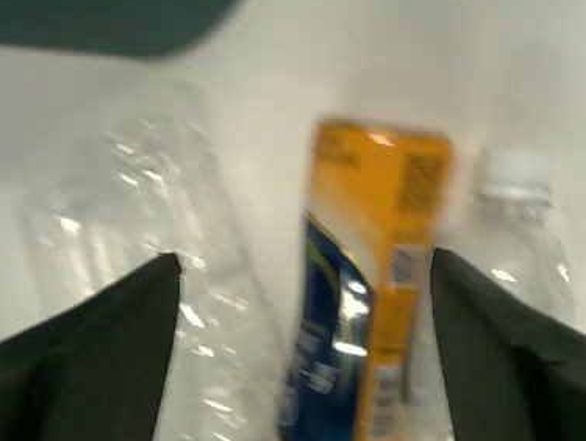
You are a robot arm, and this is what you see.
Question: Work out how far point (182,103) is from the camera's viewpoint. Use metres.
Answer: 0.380 metres.

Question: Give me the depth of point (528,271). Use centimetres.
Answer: 29.0 centimetres.

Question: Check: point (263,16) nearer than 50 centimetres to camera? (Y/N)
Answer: Y.

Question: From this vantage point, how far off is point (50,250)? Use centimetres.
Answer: 44.1 centimetres.

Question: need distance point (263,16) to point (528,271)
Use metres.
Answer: 0.200 metres.

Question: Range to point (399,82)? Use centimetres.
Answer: 31.5 centimetres.

